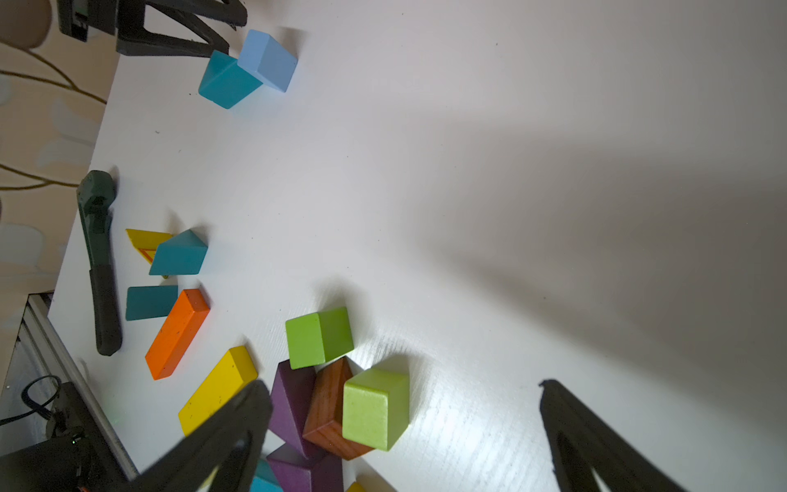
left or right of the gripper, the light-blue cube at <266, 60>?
left
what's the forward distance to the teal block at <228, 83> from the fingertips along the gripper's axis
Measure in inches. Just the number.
8.5
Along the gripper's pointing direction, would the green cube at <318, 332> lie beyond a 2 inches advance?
Yes
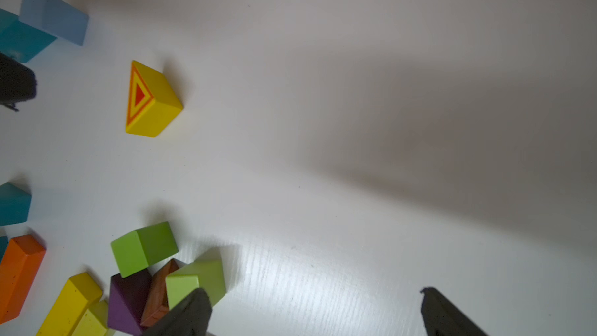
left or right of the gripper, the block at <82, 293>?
left
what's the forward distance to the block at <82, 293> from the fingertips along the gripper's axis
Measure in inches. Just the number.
3.1
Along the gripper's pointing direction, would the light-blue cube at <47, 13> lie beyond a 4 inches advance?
Yes
